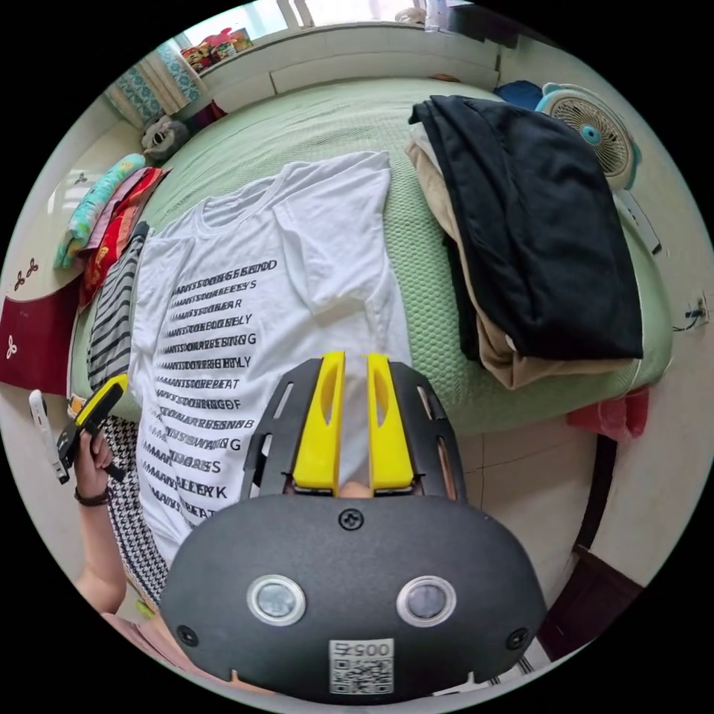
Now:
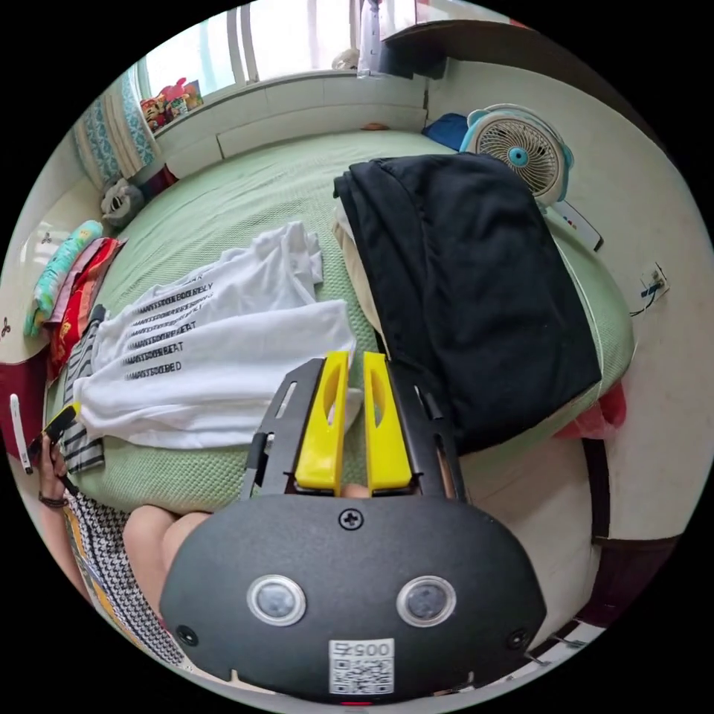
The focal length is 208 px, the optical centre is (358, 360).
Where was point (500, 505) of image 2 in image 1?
[508, 478]
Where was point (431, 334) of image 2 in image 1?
[513, 232]
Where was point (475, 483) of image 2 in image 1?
[491, 448]
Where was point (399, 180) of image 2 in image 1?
[481, 114]
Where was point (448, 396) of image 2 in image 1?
[527, 287]
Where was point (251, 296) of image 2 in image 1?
[315, 201]
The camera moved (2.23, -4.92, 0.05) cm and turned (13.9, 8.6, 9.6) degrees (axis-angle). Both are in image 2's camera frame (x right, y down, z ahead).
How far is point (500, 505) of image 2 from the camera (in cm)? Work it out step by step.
In image 1: (508, 478)
Lens distortion: too large to triangulate
Depth ≈ 51.0 cm
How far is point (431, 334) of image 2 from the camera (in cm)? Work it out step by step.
In image 1: (513, 232)
Lens distortion: too large to triangulate
Depth ≈ 12.0 cm
